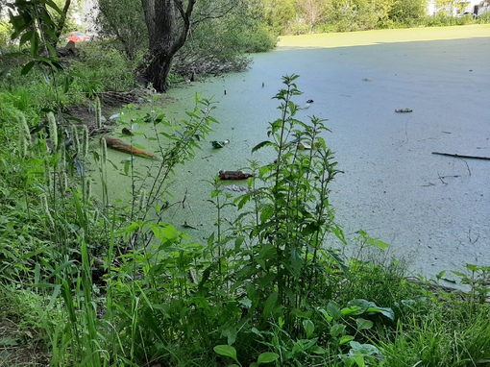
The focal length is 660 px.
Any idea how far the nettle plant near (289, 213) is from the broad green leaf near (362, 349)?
71.9 centimeters.
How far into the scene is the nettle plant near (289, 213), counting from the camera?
311.0 centimeters.
